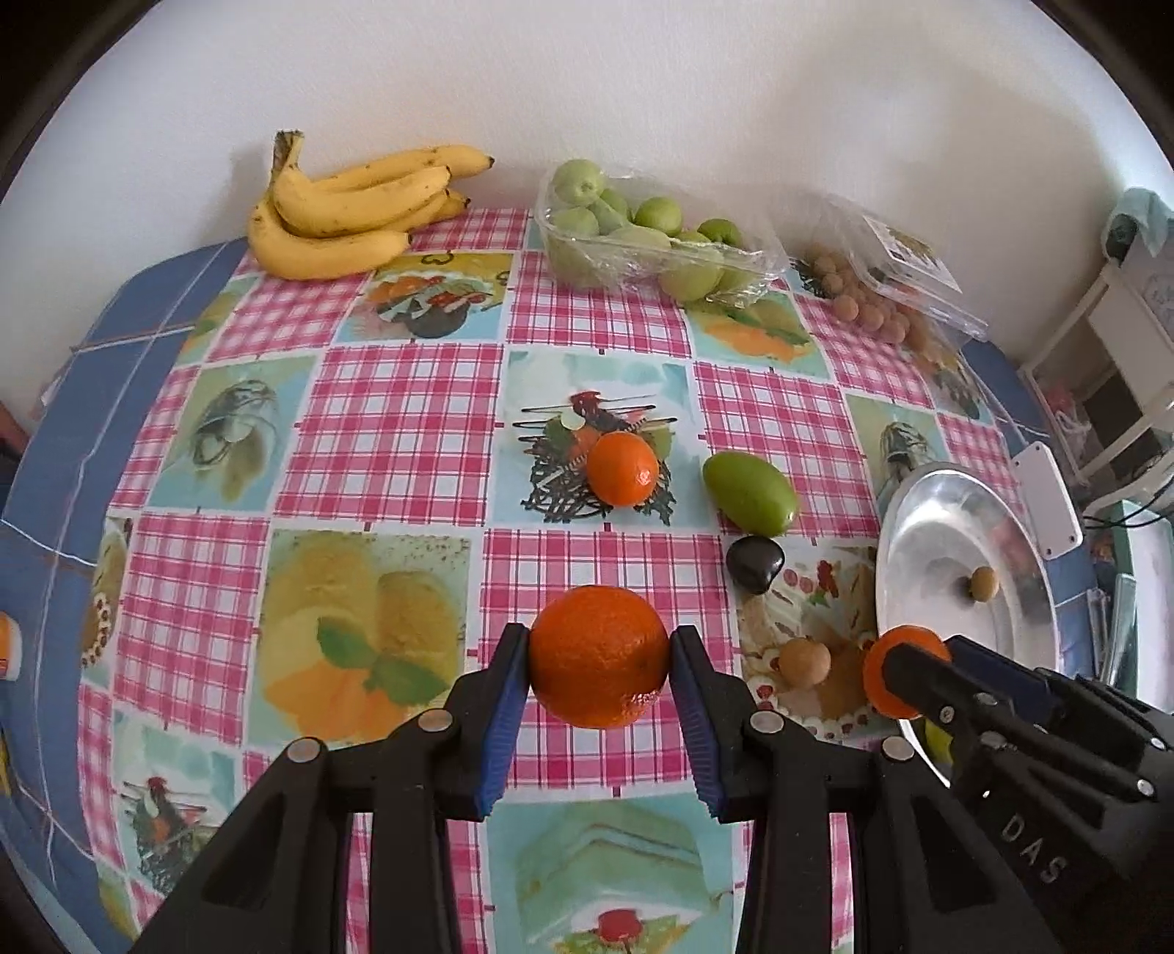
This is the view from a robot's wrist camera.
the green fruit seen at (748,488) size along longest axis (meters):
0.06
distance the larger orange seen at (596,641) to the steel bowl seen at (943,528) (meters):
0.31
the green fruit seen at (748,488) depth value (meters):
0.22
